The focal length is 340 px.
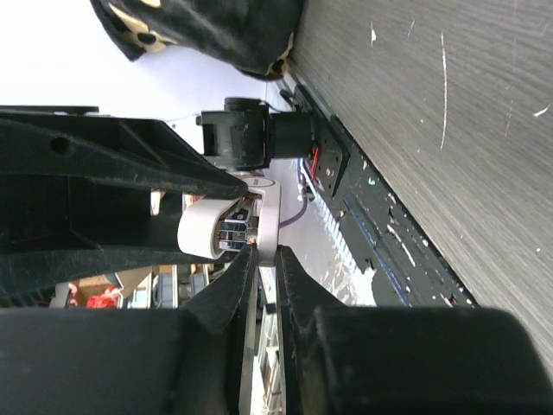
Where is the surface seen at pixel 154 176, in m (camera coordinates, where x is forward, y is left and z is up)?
(0.151, 0.052, 0.015)

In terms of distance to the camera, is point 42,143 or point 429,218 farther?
point 429,218

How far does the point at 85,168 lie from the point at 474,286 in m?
0.238

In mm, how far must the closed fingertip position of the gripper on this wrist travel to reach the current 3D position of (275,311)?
658

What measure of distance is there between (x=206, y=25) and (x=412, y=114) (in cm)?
32.4

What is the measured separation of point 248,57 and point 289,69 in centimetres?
10.2

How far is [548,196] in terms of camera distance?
0.564 ft

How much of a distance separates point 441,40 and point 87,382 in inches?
11.01

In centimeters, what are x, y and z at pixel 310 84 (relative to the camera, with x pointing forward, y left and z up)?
(48.5, -5.6, 18.2)

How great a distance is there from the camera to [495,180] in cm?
20.1

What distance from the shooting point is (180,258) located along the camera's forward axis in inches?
6.40

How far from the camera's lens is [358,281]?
37.8cm

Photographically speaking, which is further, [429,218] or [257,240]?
[429,218]

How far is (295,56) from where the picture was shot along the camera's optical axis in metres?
0.544

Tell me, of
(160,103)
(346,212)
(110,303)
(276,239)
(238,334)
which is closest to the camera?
(238,334)

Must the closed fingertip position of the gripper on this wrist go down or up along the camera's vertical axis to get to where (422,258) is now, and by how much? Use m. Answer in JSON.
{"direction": "down", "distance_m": 0.021}

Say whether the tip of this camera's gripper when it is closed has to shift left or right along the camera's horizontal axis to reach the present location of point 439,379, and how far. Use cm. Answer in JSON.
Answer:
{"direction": "right", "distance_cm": 1.7}

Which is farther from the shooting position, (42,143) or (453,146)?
(453,146)

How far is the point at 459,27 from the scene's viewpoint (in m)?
0.219

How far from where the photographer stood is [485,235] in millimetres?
211

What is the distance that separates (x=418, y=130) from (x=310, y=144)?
7.72 inches

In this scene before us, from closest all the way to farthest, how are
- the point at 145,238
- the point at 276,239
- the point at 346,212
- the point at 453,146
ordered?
the point at 276,239 → the point at 145,238 → the point at 453,146 → the point at 346,212

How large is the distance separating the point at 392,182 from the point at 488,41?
0.433 ft

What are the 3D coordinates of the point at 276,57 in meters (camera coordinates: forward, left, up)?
(0.540, -0.008, 0.246)

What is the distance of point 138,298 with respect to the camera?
4.054 metres

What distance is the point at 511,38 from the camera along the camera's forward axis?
18.5 cm

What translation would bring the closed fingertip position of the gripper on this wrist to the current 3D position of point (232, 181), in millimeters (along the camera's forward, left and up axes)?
(9, 16, 31)
